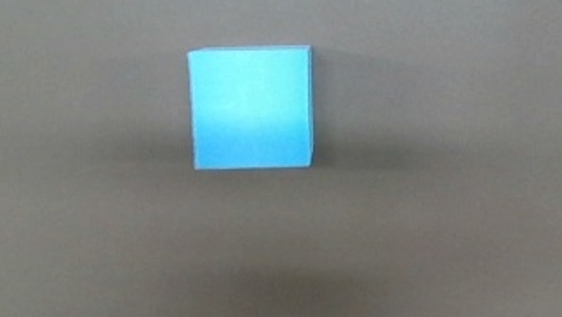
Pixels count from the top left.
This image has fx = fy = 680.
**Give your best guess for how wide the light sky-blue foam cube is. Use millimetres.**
60

